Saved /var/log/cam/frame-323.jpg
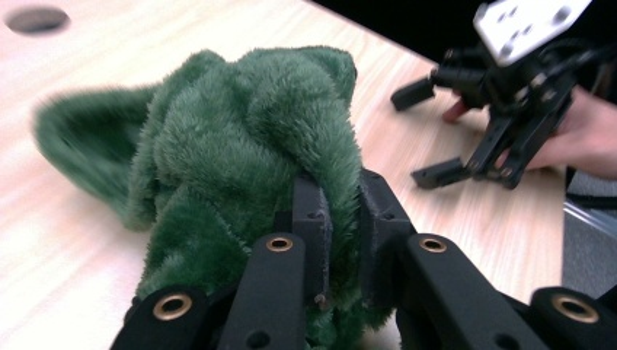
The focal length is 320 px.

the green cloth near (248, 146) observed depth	0.098 m.
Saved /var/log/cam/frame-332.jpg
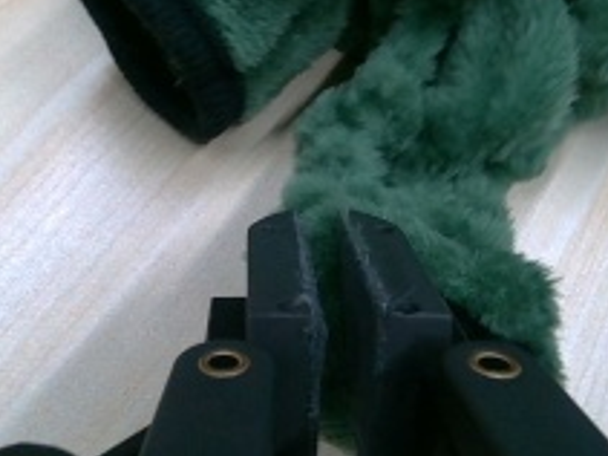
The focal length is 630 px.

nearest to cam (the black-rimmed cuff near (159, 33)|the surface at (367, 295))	The surface at (367, 295).
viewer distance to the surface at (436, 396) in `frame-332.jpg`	0.075 m.
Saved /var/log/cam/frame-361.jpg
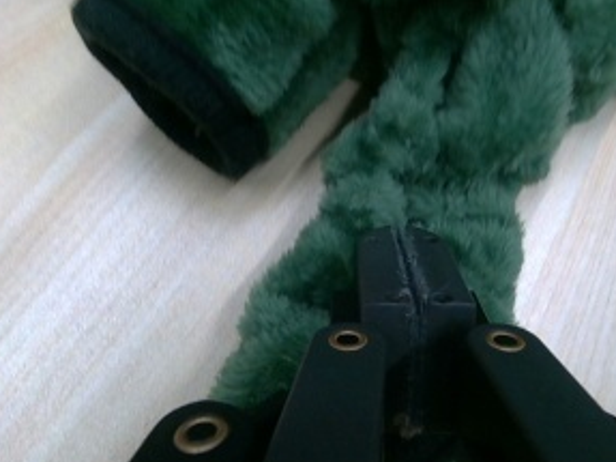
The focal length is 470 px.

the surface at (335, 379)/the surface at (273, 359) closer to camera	The surface at (335, 379).
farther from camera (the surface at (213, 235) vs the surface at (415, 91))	The surface at (213, 235).
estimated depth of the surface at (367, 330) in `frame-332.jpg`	0.085 m.
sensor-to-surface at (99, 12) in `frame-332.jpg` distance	0.127 m.
